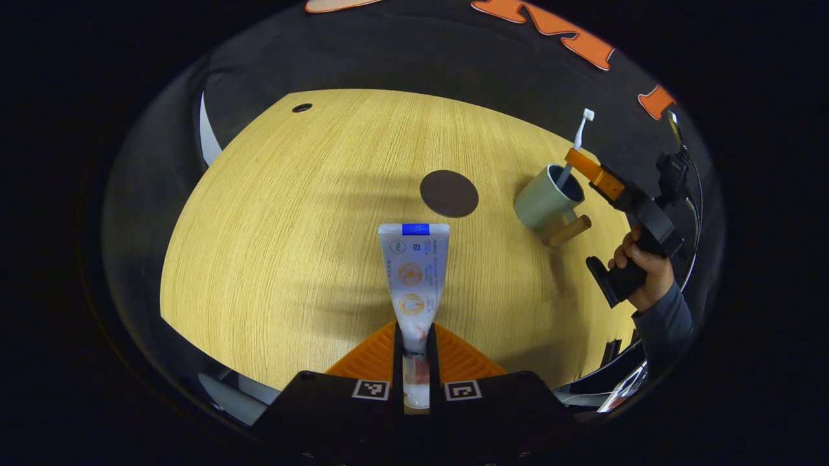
Operator: What's the grasp width for the coaster at 449,193? Roughly is fine. Spell it out.
Robot: Ten centimetres
Operator: Can you tell how far the coaster at 449,193 is from the camera? Roughly is fine. Spell it out.
Robot: Thirty-three centimetres
Operator: Between the toothpaste at 414,268 and the table at 291,226, which is nearer the lens?
Robot: The toothpaste
